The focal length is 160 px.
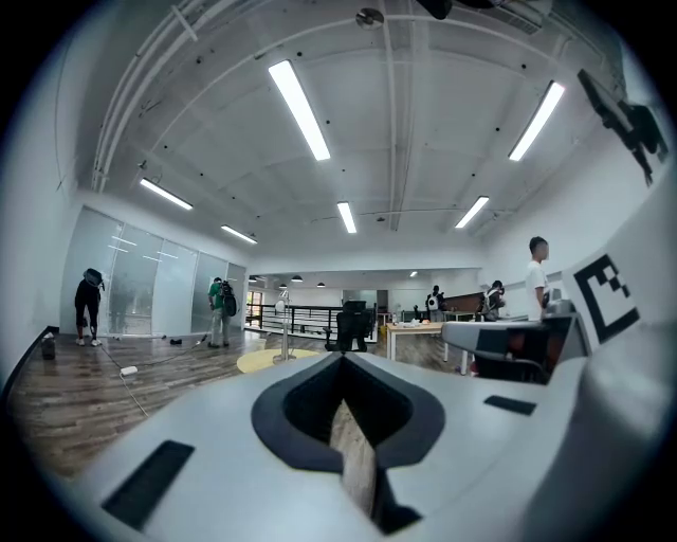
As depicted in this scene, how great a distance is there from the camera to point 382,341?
4.681m

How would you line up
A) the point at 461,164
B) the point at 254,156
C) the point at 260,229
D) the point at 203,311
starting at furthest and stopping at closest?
the point at 260,229 > the point at 203,311 > the point at 254,156 > the point at 461,164

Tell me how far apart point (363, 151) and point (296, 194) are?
6.778ft

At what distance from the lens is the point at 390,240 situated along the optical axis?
484.6 cm

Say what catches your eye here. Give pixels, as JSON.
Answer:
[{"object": "lamp", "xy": [284, 338]}]

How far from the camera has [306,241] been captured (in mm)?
5502

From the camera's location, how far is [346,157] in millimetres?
2659

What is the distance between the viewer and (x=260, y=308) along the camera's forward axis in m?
6.126

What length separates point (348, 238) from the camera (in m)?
5.167

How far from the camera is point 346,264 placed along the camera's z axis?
5033mm

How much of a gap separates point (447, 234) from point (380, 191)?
108.45 inches

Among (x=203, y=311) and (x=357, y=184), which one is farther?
(x=203, y=311)

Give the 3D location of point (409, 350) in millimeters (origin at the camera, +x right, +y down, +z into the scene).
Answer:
(1697, 1949, 3507)

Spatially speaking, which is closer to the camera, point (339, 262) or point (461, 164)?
point (461, 164)

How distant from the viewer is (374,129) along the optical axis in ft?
6.647

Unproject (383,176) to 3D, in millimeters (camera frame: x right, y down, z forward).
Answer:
(906, -2033, 3035)

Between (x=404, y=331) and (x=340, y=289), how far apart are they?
4.354 metres

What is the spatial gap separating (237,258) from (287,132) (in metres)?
4.700
